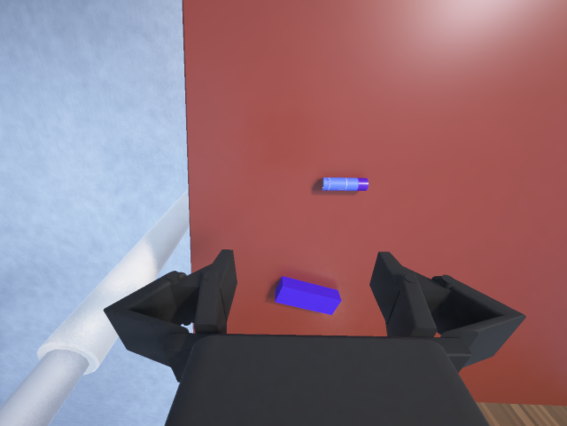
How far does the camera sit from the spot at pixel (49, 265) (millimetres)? 1412 millimetres
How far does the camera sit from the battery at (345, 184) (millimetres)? 244 millimetres
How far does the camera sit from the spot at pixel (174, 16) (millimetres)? 880 millimetres
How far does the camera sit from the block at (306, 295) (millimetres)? 313 millimetres
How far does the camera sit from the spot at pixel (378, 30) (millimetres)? 195 millimetres
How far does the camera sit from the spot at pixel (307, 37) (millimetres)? 195 millimetres
